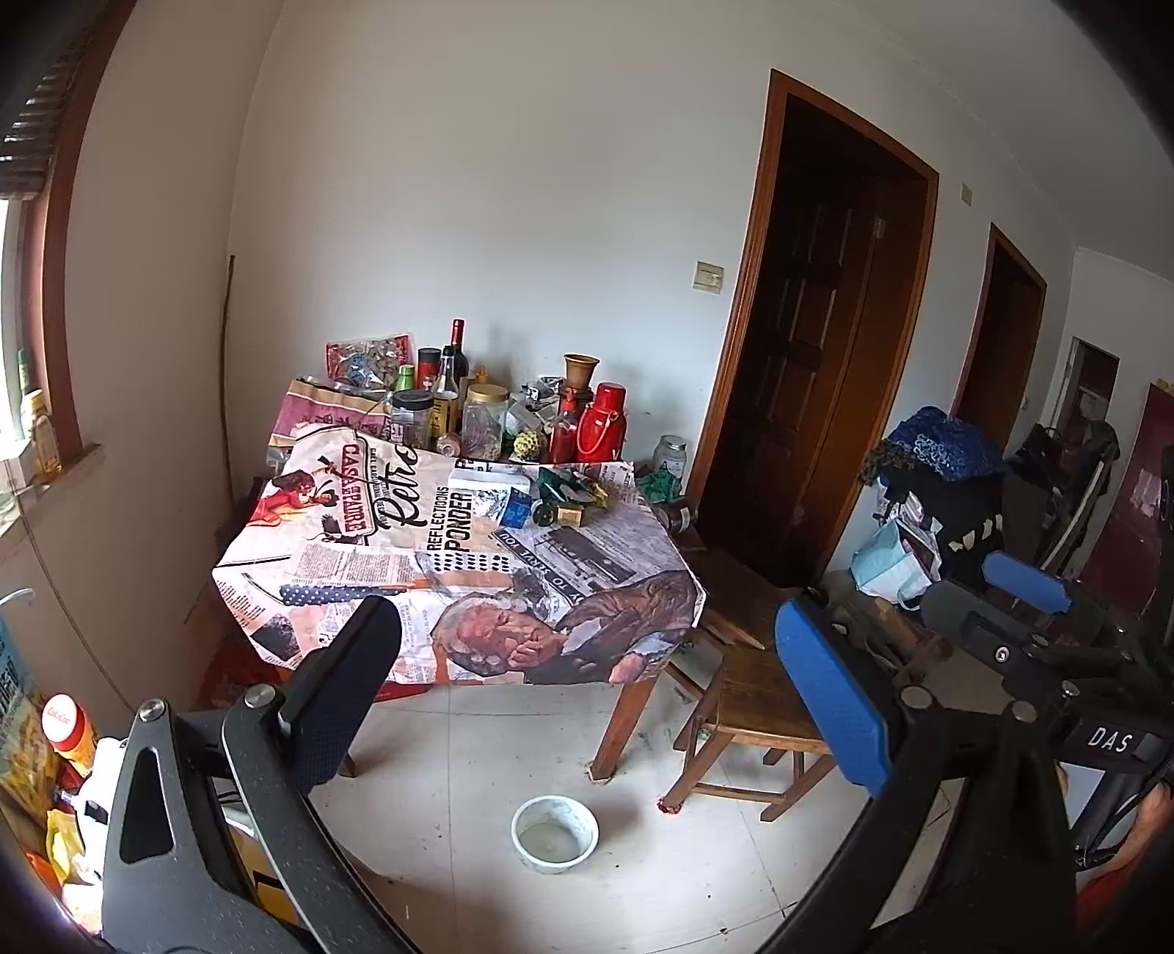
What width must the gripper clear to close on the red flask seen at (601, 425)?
10.5 cm
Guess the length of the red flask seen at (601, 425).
17.2 cm
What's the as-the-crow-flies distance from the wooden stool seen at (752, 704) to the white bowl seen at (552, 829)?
58.1 cm
